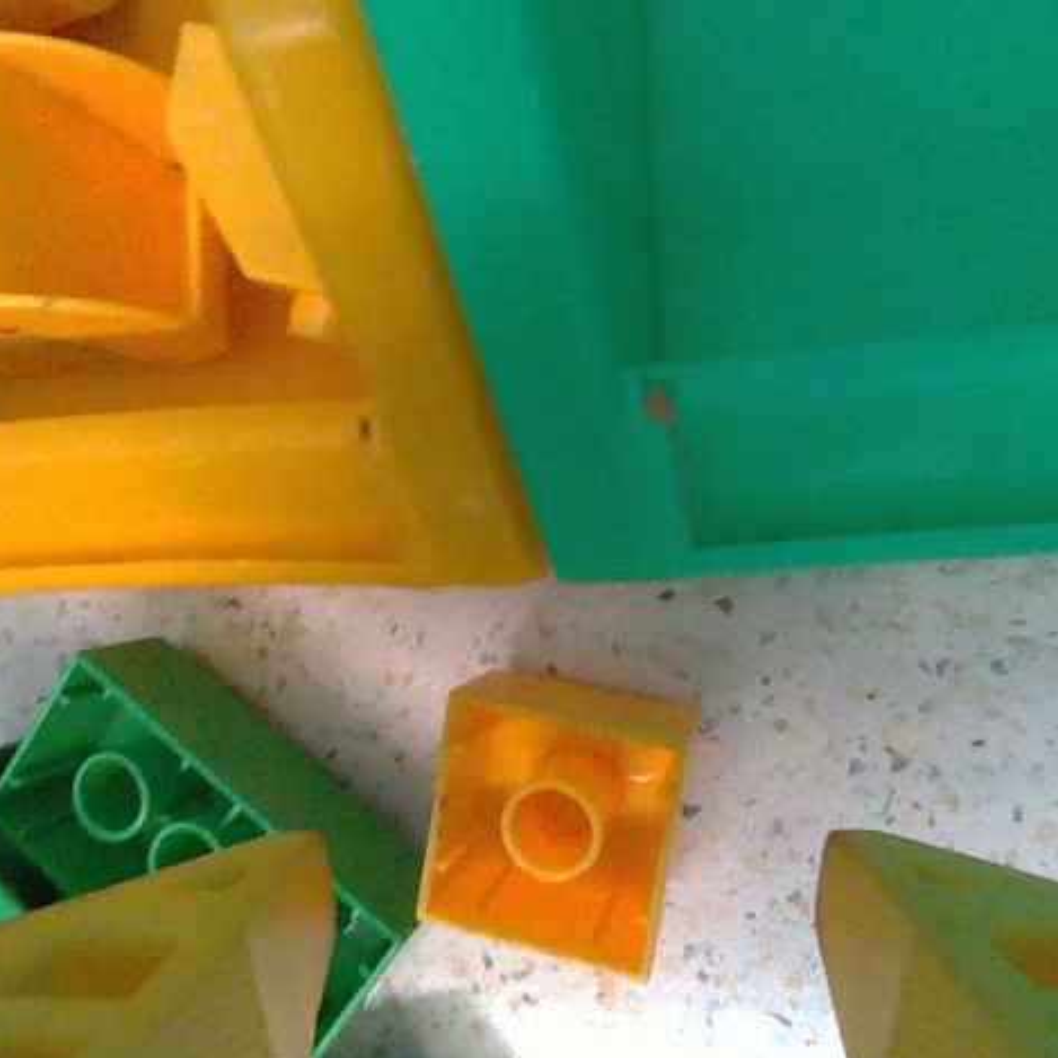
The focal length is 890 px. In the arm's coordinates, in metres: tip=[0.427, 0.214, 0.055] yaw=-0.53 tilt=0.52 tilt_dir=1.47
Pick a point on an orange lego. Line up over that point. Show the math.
Orange lego: at (558, 820)
Spot straight below the gripper: (609, 825)
Gap right in the image: about -0.007 m
Gap up in the image: about 0.000 m
Image right, in the arm's axes = (cos(yaw), sin(yaw)) = (cos(-0.53), sin(-0.53)) = (0.863, -0.506)
Image up, in the arm's axes = (-sin(yaw), cos(yaw)) = (0.506, 0.863)
Move = gap right * image right + gap up * image up = -0.007 * (0.863, -0.506) + 0.000 * (0.506, 0.863) = (-0.006, 0.004) m
Target = tip + move = (0.427, 0.214) + (-0.006, 0.004) = (0.421, 0.218) m
Length of the move = sqrt((-0.006)^2 + 0.004^2) = 0.007 m
Lined up before the move (within 0.02 m)? 0.007 < 0.02, so yes
